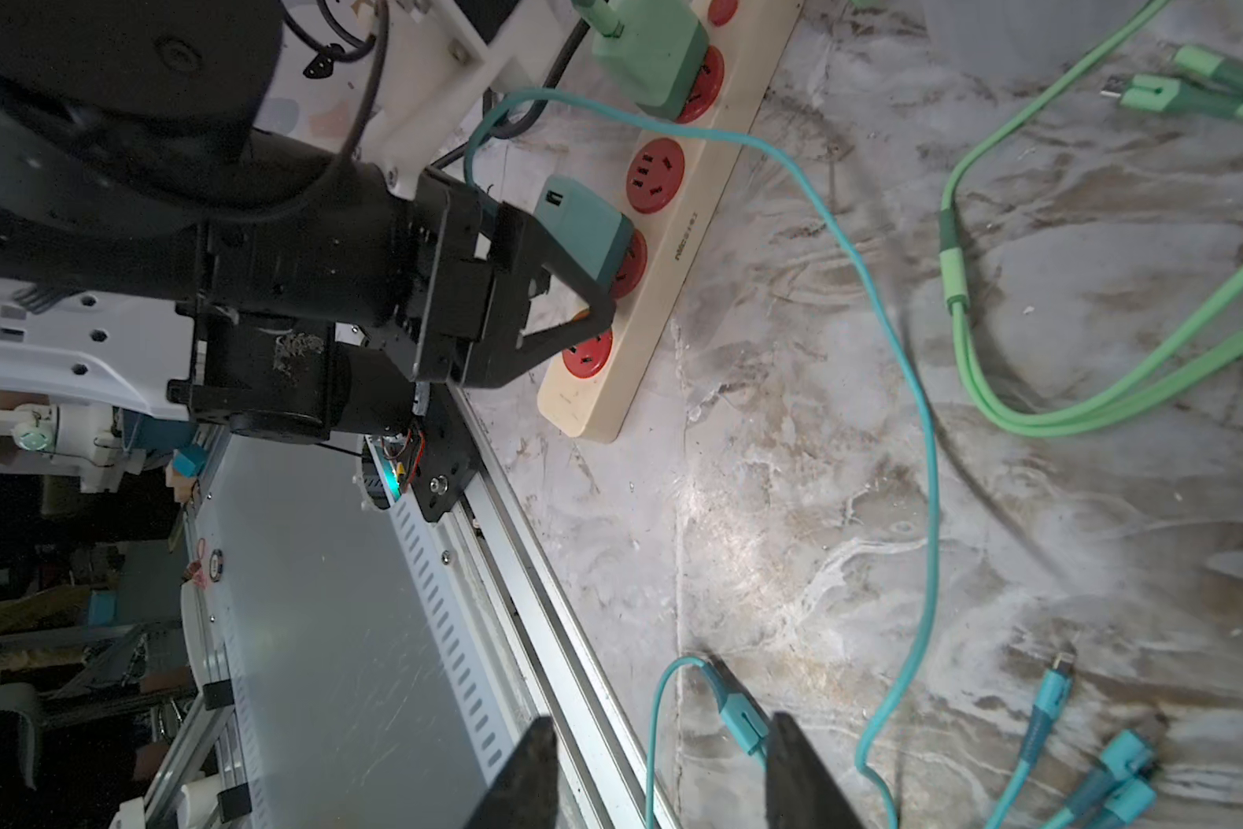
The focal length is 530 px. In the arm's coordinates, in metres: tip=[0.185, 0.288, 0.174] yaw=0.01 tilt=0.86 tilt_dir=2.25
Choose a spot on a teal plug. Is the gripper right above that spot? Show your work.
Teal plug: at (581, 220)
Spot straight below the gripper: (884, 629)
Error right in the picture ≈ -0.109 m
Error up in the picture ≈ 0.173 m
Picture right, in the arm's axes = (cos(yaw), sin(yaw)) = (cos(0.01), sin(0.01)) = (1.000, 0.010)
Picture up, in the arm's axes = (-sin(yaw), cos(yaw)) = (-0.010, 1.000)
Move = error right × picture right + error up × picture up = -0.109 × (1.000, 0.010) + 0.173 × (-0.010, 1.000) = (-0.111, 0.172) m
New position = tip + move = (0.185, 0.288) + (-0.111, 0.172) = (0.074, 0.460) m
Distance to move = √((-0.111)² + 0.172²) = 0.205 m
Lined up (within 0.02 m)? 0.205 ≥ 0.02, so no
